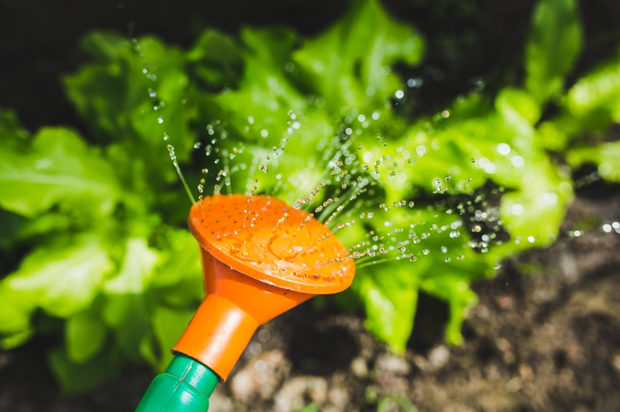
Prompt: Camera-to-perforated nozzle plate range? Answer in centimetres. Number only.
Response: 25.0

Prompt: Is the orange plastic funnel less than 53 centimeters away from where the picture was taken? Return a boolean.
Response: True

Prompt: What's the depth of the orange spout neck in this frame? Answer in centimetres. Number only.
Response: 25.9

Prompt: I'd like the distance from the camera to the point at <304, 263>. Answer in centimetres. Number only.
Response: 24.7

